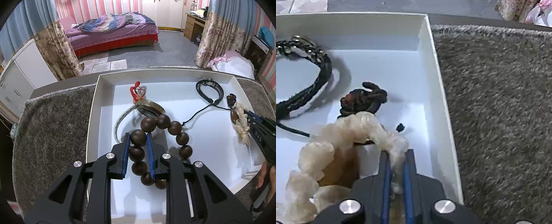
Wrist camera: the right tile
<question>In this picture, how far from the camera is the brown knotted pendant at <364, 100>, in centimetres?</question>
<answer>roughly 14.6 centimetres</answer>
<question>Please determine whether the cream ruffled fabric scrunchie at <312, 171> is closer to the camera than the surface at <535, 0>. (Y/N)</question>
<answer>Y</answer>
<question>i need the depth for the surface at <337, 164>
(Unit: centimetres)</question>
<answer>roughly 12.3 centimetres</answer>
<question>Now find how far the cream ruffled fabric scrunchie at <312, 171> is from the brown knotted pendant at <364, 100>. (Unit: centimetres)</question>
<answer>roughly 5.1 centimetres</answer>
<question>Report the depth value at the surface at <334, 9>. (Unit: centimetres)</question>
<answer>roughly 144.6 centimetres</answer>
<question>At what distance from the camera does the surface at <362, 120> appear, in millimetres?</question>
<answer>roughly 131 millimetres</answer>
